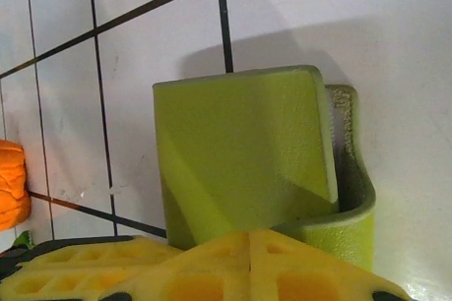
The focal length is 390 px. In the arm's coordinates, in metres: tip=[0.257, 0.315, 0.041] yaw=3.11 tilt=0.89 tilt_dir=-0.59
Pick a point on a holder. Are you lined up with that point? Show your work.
Holder: pixel (240, 154)
Going straight down, the gripper lands at: (281, 238)
Gap right in the picture ≈ -0.014 m
Gap up in the picture ≈ 0.021 m
Picture right, in the arm's axes = (cos(yaw), sin(yaw)) = (cos(3.11), sin(3.11)) = (-1.000, 0.032)
Picture up, in the arm's axes = (-sin(yaw), cos(yaw)) = (-0.032, -1.000)
Move = gap right × picture right + gap up × picture up = -0.014 × (-1.000, 0.032) + 0.021 × (-0.032, -1.000) = (0.013, -0.021) m
Goal = tip + move = (0.257, 0.315) + (0.013, -0.021) = (0.270, 0.294) m
Length of the move = √(0.013² + (-0.021)²) = 0.025 m
Lined up (within 0.02 m)? 0.025 ≥ 0.02, so no
